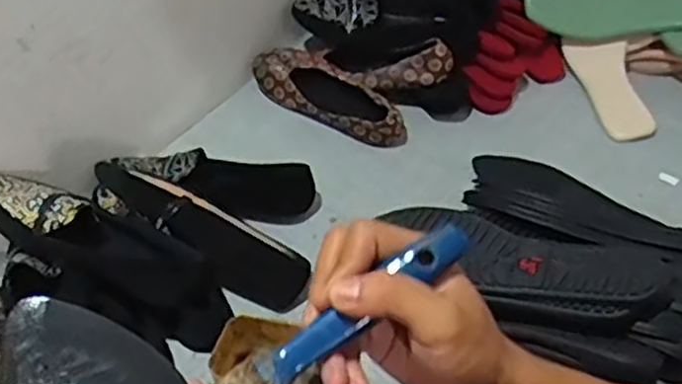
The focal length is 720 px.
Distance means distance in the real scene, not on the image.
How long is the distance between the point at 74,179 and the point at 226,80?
0.252 metres

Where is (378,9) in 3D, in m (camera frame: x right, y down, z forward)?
(0.047, -0.235, 0.930)

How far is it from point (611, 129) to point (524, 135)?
0.109m

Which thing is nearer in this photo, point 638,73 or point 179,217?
point 179,217

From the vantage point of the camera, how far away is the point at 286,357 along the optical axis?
34.3cm

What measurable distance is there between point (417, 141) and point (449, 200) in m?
0.103

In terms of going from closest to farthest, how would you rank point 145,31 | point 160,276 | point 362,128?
point 160,276 → point 145,31 → point 362,128

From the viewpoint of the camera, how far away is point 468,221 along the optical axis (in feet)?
2.199

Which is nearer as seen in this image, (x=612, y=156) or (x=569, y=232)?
(x=569, y=232)

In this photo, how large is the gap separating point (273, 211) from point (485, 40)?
362mm

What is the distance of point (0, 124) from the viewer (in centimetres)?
70.4

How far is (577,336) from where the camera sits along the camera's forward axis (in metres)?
0.609

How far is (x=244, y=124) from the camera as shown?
3.103 ft

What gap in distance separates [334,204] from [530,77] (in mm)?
334

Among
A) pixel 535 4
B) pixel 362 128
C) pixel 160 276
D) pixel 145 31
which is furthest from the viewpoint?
pixel 535 4

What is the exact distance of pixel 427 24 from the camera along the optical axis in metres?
0.950

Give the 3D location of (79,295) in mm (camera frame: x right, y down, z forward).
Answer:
(-251, 100, 682)

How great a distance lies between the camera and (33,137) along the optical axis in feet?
2.437

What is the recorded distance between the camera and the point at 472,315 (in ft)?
1.153

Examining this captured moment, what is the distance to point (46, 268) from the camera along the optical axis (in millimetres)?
679

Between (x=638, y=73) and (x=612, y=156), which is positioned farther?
(x=638, y=73)

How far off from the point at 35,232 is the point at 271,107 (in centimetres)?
37.9

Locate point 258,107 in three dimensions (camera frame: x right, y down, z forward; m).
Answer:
(-0.111, -0.114, 0.967)
